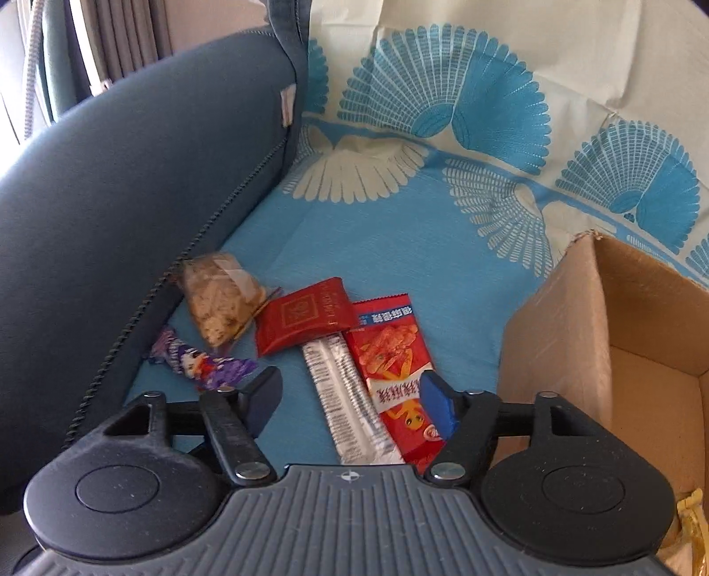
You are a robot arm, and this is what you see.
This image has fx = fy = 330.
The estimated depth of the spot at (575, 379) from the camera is 0.120 m.
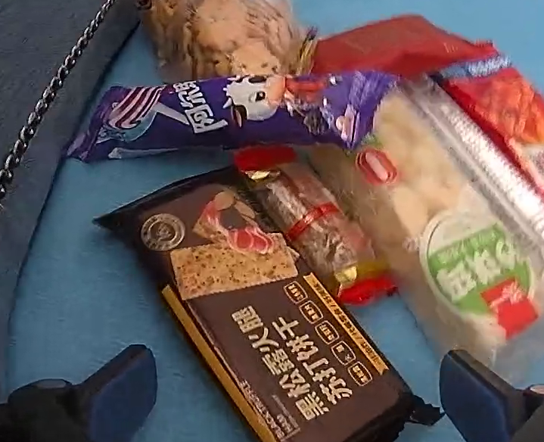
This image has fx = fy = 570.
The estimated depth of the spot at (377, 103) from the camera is 0.180 m.
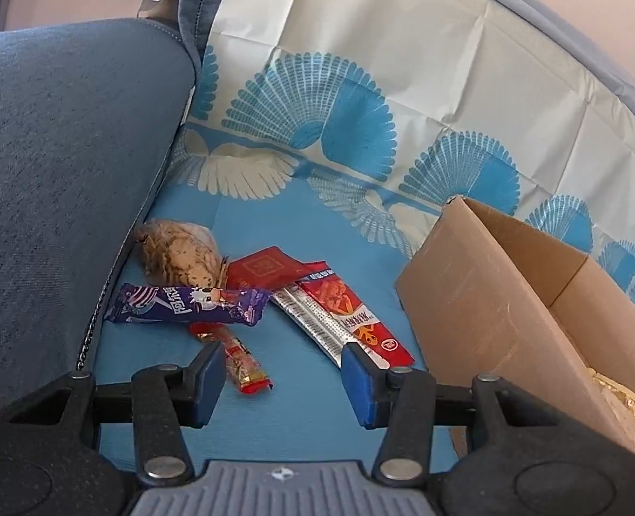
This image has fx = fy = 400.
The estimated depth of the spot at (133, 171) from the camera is 0.250 m.
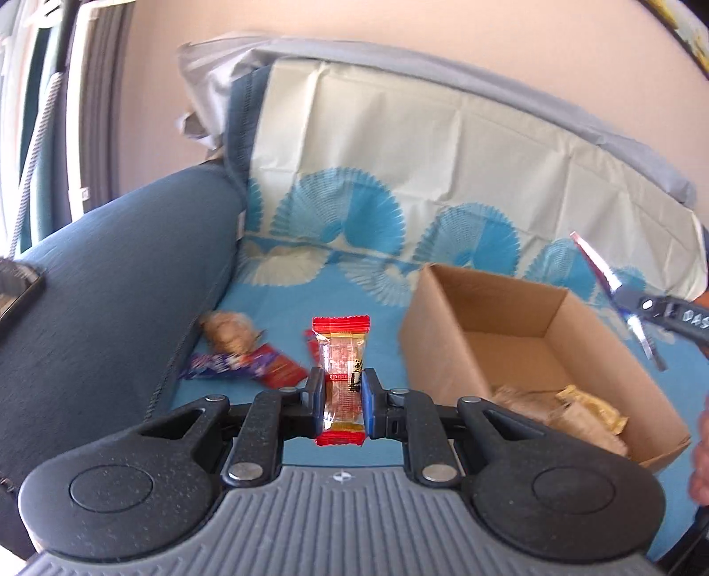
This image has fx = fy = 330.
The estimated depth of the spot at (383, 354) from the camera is 0.454 m.
